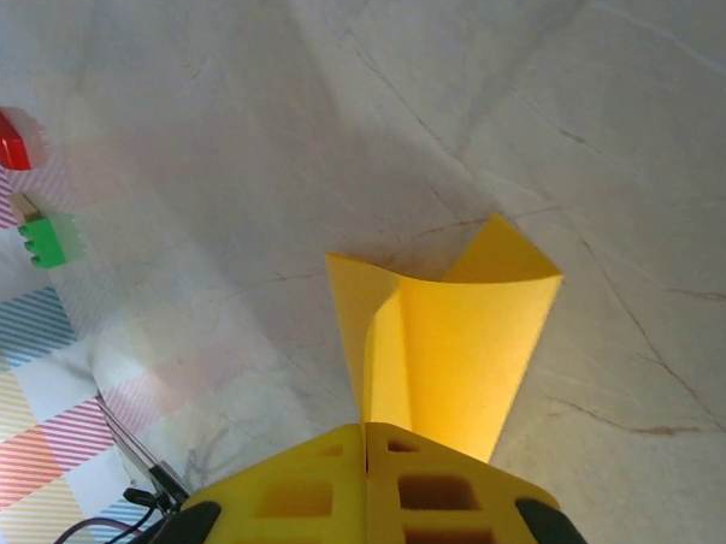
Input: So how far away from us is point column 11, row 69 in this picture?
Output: Approx. 13.7 inches.
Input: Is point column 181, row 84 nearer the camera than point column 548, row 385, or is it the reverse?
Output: Point column 548, row 385.
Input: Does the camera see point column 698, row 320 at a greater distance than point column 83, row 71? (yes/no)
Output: No.
